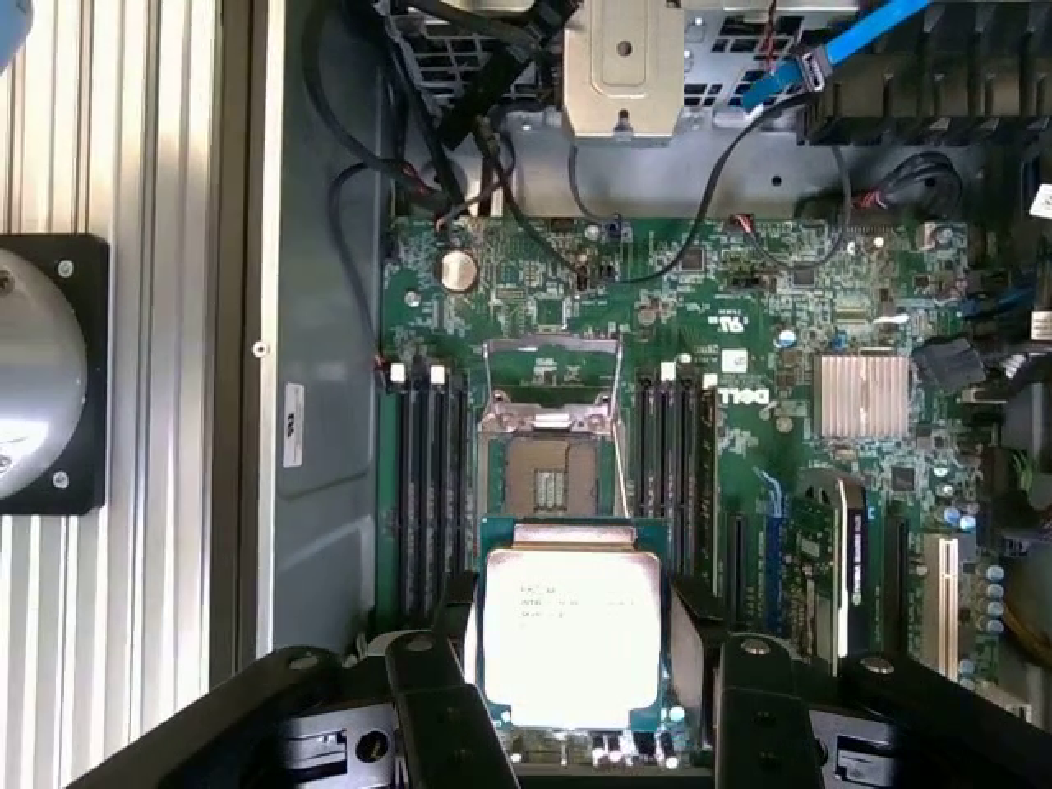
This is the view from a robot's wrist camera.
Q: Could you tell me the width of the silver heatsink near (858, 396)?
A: Something like 4.6 cm.
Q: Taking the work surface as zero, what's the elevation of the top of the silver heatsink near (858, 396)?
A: Its top is 2.5 cm up.
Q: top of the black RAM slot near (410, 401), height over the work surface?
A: Its top is 2.3 cm up.
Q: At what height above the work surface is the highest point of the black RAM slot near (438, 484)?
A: Its top is 2.2 cm up.
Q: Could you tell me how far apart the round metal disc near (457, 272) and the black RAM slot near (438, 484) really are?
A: About 11.2 cm apart.
